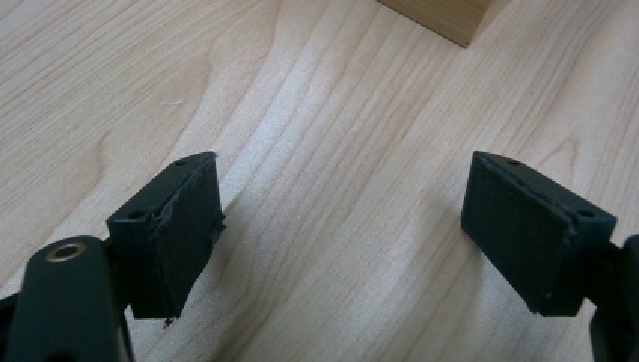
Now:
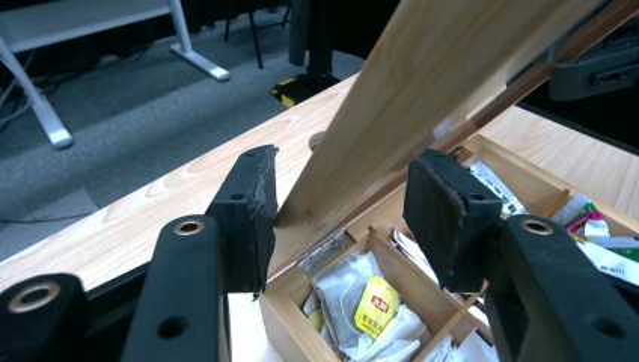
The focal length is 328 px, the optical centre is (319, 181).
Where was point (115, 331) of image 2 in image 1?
on the gripper
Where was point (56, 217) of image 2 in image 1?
out of view
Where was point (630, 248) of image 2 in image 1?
out of view
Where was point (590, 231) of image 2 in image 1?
out of view
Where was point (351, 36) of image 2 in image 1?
out of view
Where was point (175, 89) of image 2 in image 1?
out of view
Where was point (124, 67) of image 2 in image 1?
out of view
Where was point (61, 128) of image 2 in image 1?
out of view
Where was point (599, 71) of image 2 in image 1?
moved
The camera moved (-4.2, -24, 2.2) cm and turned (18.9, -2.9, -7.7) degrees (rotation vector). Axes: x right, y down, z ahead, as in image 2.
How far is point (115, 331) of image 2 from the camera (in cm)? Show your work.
Same point in image 1: it moves with the camera, so can't triangulate
Depth by eye ≈ 6.3 cm
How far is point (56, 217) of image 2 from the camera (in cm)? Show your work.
Same point in image 1: out of view, so can't triangulate
Depth by eye ≈ 107.7 cm
